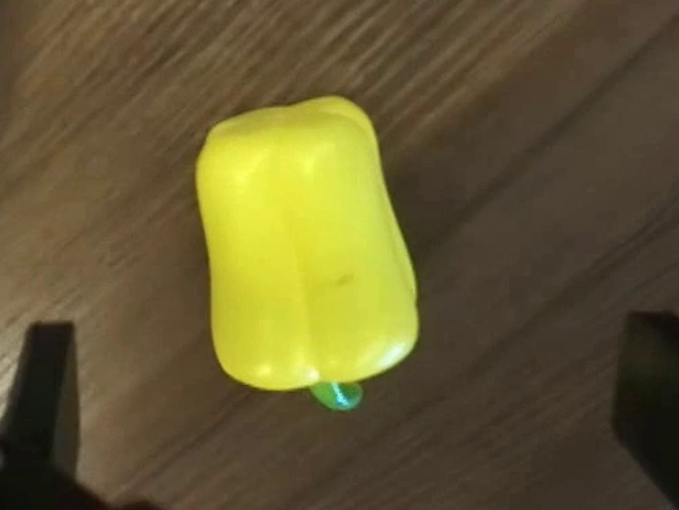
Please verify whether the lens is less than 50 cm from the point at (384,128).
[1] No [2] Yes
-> 2
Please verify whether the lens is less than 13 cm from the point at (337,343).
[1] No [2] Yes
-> 1
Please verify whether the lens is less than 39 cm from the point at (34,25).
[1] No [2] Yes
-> 2
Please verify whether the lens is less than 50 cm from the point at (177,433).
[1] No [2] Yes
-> 2
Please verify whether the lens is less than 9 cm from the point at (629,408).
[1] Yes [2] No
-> 2
